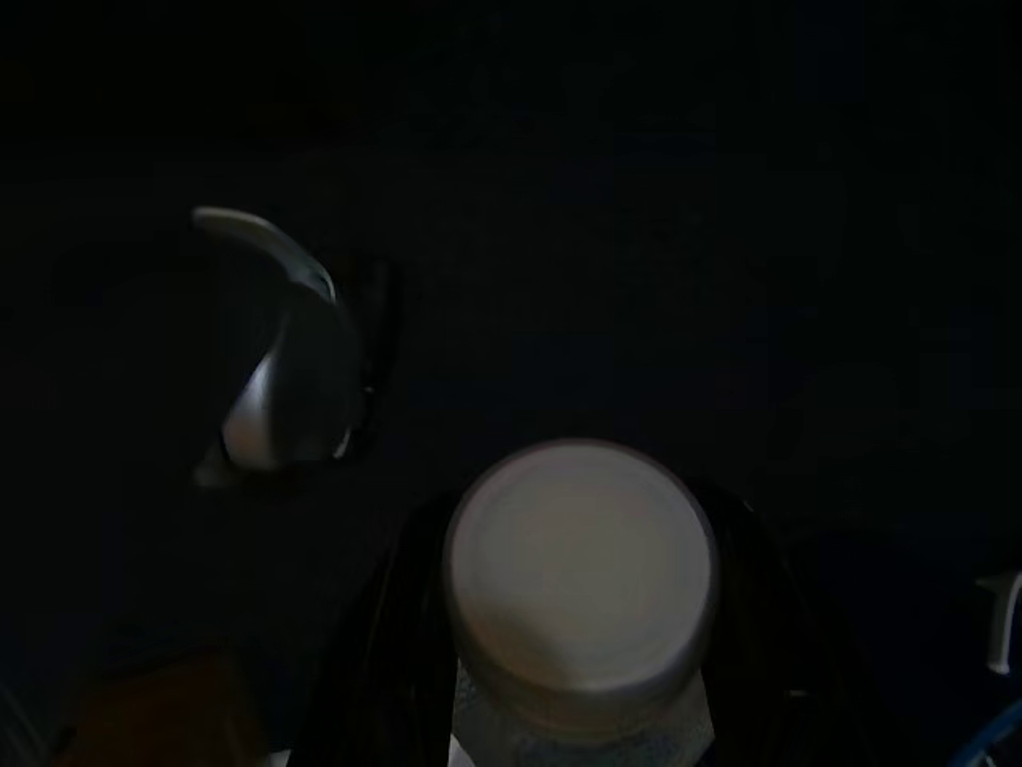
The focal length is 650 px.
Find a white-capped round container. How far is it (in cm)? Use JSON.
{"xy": [580, 555], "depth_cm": 7.4}
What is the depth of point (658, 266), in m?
0.619
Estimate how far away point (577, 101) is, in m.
0.585
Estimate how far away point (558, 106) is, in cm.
58.4
